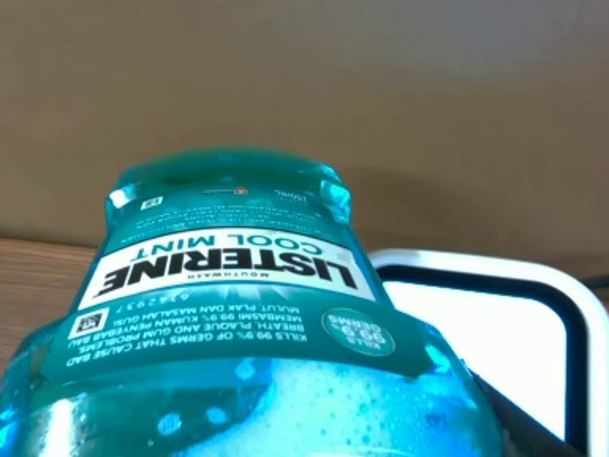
Give me the depth of point (x=581, y=233). Use centimetres.
Answer:
24.6
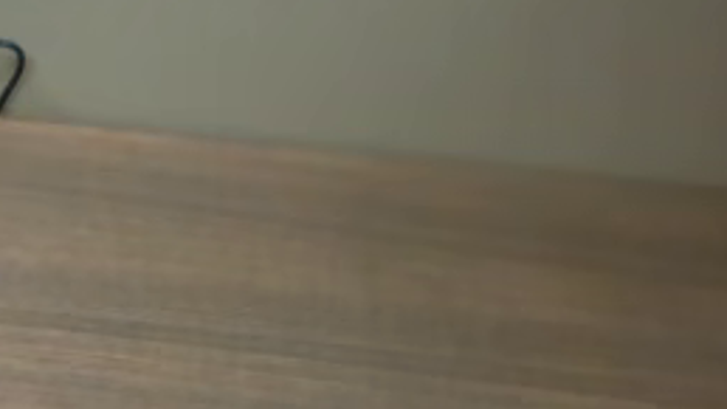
Give me the depth of point (x=54, y=162). Use centimetres.
Answer:
55.4
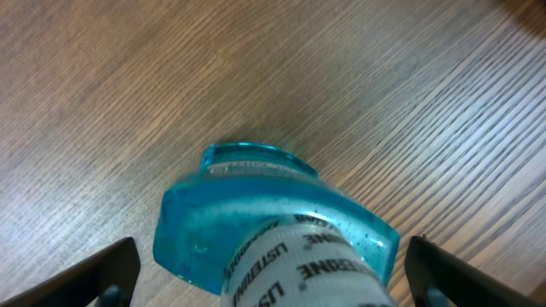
Give me the depth of point (x=454, y=128). Use centimetres.
Answer:
22.1
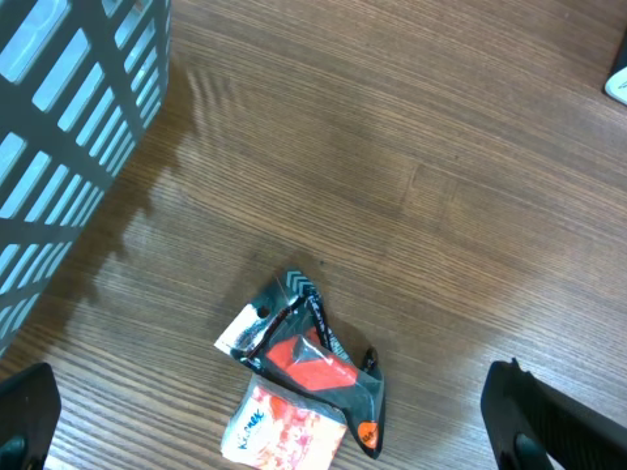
Give me the depth of point (x=131, y=452). Use centimetres.
Answer:
28.8
